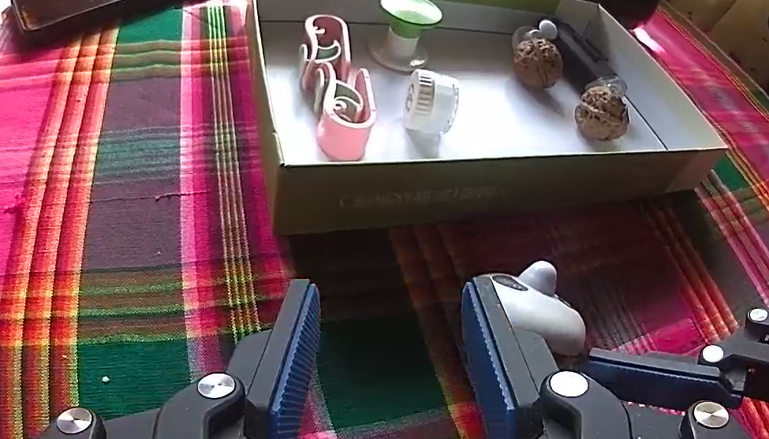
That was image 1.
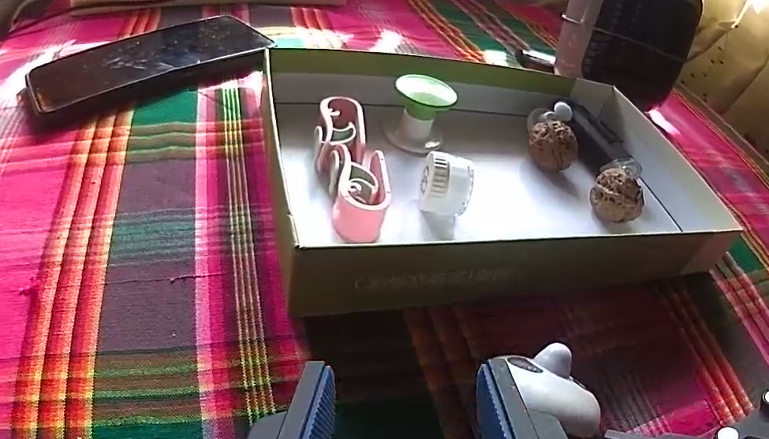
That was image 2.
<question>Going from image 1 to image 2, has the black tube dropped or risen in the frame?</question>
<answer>dropped</answer>
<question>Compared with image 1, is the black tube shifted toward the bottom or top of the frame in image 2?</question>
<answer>bottom</answer>
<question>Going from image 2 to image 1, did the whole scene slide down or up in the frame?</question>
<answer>up</answer>
